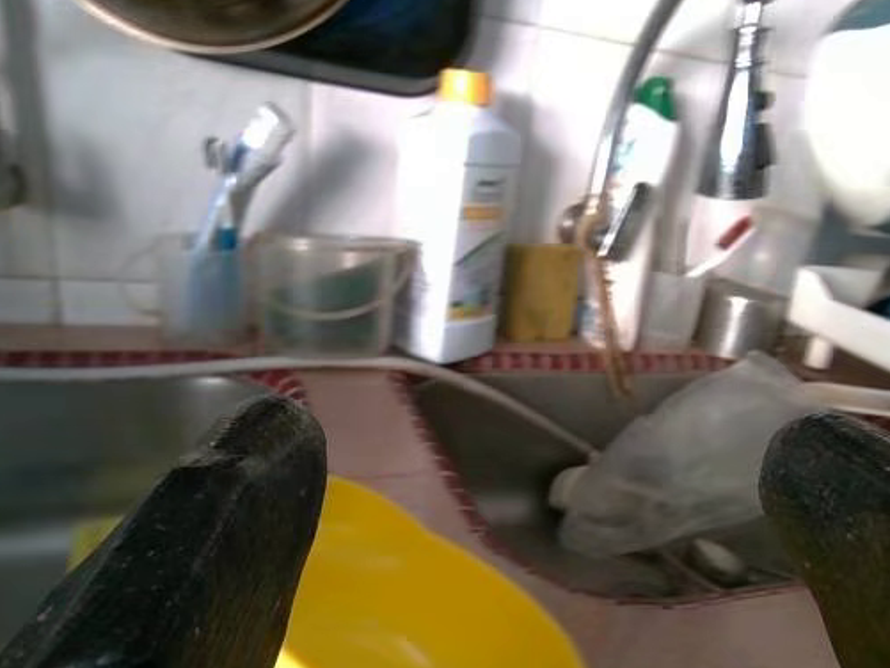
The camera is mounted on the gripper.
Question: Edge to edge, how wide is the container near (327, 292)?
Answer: about 10.5 centimetres

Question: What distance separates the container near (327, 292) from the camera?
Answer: about 52.0 centimetres

